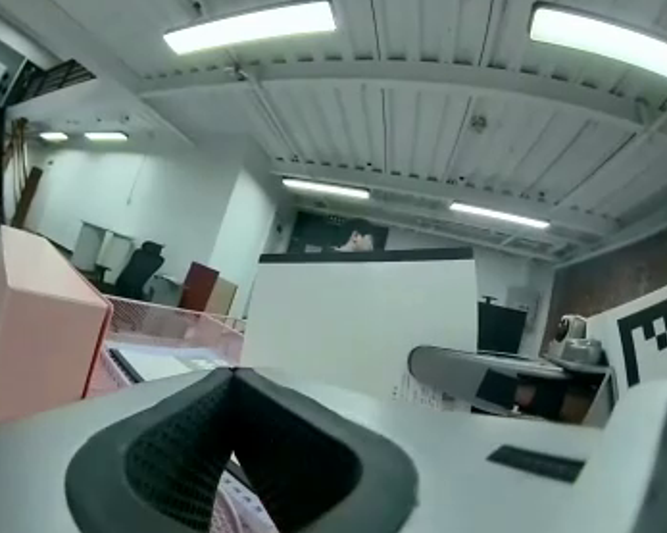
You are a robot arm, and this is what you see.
The depth at the surface at x=452, y=156 is 3.062 m.
From where the picture was taken, the surface at x=398, y=351 is about 0.233 m away.
As the crow flies, the notebook located at x=162, y=362 to the organizer located at x=47, y=329 is 0.198 m.
